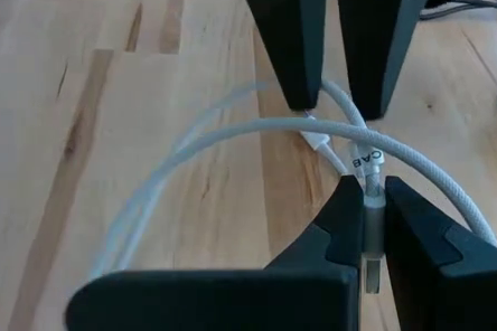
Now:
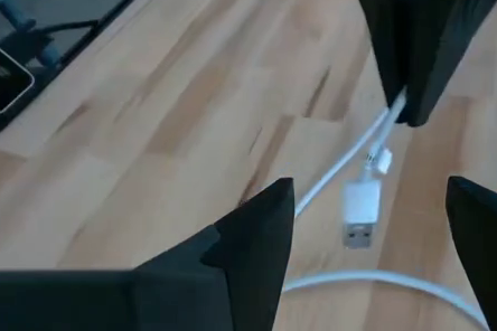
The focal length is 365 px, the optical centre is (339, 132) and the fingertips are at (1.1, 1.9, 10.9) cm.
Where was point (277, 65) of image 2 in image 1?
out of view
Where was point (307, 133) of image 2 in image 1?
[136, 67]
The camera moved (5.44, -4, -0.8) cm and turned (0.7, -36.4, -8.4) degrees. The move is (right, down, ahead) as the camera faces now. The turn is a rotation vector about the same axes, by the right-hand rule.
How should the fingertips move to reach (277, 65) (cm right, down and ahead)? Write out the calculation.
Match in image 1: out of view, so can't triangulate
Estimated depth ≈ 27.8 cm
Right of the camera = (x - centre x) * depth / focal length = (277 - 339) * 27.8 / 365 = -4.7 cm
Down from the camera = (y - centre y) * depth / focal length = (65 - 132) * 27.8 / 365 = -5.1 cm
Offset = (right, down, depth) - fingertips = (-4.7, -5.1, 27.8) - (1.1, 1.9, 10.9) = (-5.8, -7.0, 16.9) cm
Is that point where the fingertips would close? no
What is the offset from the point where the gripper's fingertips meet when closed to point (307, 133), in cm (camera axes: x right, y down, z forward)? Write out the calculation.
Match in image 1: (136, 67)
Lens distortion: small
With the camera's turn undone = (136, 67) rotated by (-0.7, 36.4, 8.4) degrees = (395, 69)
Parallax in x = 395 - 307 = 88 px
Pixels from centre = 395 - 339 = 56 px
Depth = (focal length * move right - pixels from centre * move ahead) / parallax = (365 * 5.44 - 56 * (-0.8)) / 88 = (1985.6 - (-44.8)) / 88 = 2030.4 / 88 = 23.1 cm
Right of the camera = (x - centre x) * depth / focal length = (307 - 339) * 23.1 / 365 = -2.0 cm
Down from the camera = (y - centre y) * depth / focal length = (133 - 132) * 23.1 / 365 = 0.1 cm
Offset = (right, down, depth) - fingertips = (-2.0, 0.1, 23.1) - (1.1, 1.9, 10.9) = (-3.1, -1.8, 12.2) cm
Is that point where the fingertips would close? no
